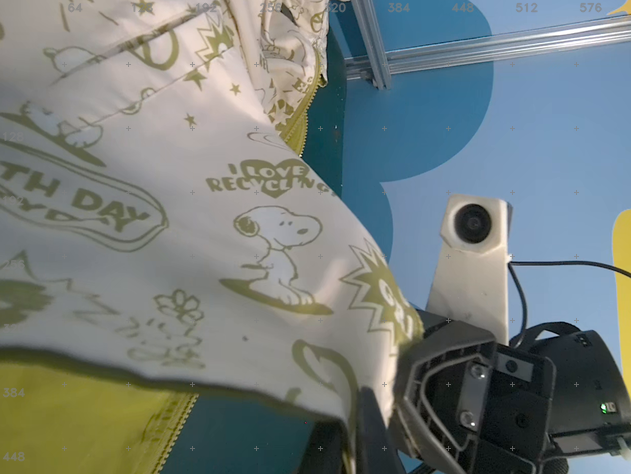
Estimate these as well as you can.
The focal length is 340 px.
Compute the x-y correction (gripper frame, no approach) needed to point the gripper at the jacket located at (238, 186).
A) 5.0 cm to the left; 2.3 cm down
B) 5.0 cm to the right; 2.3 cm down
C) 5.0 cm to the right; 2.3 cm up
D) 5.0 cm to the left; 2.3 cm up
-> D
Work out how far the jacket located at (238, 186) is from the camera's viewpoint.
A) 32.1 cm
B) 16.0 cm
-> B
